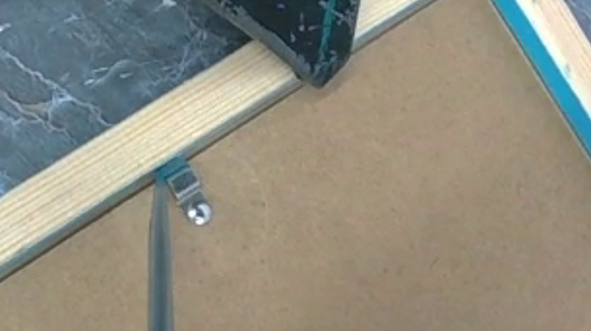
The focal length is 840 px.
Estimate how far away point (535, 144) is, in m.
0.25
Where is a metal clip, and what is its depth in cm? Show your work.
Position in the image: (177, 175)
Edge pixels: (171, 161), (206, 221)
Size in pixels = sqrt((206 - 171)**2 + (221 - 161)**2) = 69 px
True size ~ 1.8 cm
Distance = focal length * true size / size in pixels = 840 * 1.8 / 69 = 21.9 cm
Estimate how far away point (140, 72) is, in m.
0.23
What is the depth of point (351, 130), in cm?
23.4
